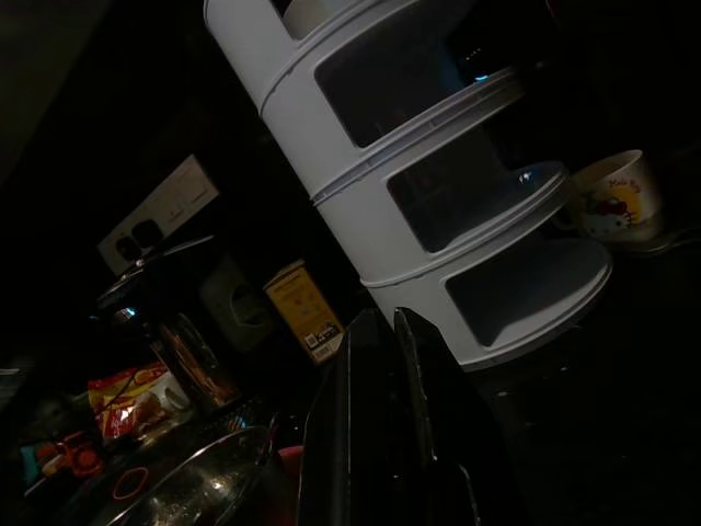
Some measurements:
> From where the camera sits, does the point at column 331, row 45 lie nearer than the point at column 173, row 442? Reply YES or NO.
YES.
> Tell me how much more distant the point at column 242, row 274 is than the point at column 402, row 135. Tell me briefly.
Looks like 280 millimetres.
> Which is more close to camera, the point at column 498, row 242 or the point at column 31, row 459? Tell me briefly.
I'd say the point at column 498, row 242.
> How far off is the point at column 484, row 172 from whoever took this picture? Tell me briefly.
530 millimetres or so.
> I'd like to know the distance between the point at column 31, row 459 and the point at column 402, row 135. Tell me briefly.
About 877 millimetres apart.
